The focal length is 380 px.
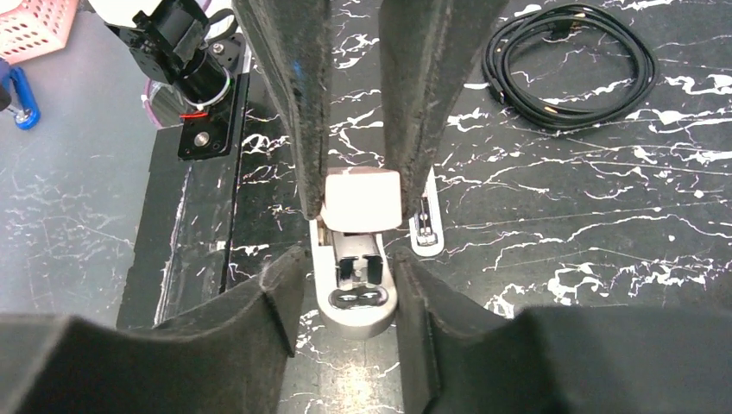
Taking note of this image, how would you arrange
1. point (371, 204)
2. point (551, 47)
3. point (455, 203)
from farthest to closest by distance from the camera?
point (551, 47) → point (455, 203) → point (371, 204)

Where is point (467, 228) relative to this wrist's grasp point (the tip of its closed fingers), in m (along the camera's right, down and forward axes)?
(0.103, -0.001, 0.204)

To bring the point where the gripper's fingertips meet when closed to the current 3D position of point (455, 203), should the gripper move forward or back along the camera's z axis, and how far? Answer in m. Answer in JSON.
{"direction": "forward", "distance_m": 0.216}

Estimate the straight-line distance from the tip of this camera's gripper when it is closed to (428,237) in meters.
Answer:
0.214

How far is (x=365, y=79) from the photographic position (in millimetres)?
449

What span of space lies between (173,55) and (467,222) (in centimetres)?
34.1

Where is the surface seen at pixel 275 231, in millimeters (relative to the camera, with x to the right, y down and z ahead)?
(-97, 22, 398)

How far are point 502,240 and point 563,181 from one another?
81mm

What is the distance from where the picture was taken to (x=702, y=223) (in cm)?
31.0

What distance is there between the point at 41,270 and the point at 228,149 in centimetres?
27.2

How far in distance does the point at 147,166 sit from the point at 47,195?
156mm

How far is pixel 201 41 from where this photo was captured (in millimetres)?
433

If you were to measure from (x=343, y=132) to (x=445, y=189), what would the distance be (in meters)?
0.136

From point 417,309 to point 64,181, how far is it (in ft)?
1.967

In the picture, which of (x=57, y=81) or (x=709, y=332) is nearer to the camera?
(x=709, y=332)

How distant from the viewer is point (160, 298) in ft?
1.303

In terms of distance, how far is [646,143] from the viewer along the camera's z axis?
1.132ft

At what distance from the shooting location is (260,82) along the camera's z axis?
48.7 centimetres

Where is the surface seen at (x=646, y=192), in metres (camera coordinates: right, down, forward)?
(0.249, -0.016, 0.329)

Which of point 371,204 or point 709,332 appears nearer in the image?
point 709,332

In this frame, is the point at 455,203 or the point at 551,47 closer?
the point at 455,203

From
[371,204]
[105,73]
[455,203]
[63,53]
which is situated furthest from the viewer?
[63,53]

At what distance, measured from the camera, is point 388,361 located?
32.5cm

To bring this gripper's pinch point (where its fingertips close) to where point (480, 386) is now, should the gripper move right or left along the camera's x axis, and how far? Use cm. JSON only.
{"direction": "right", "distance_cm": 2.2}

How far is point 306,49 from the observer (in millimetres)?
80

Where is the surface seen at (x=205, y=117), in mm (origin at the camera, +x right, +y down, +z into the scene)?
(-208, -120, 479)

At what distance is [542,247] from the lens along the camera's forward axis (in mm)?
331
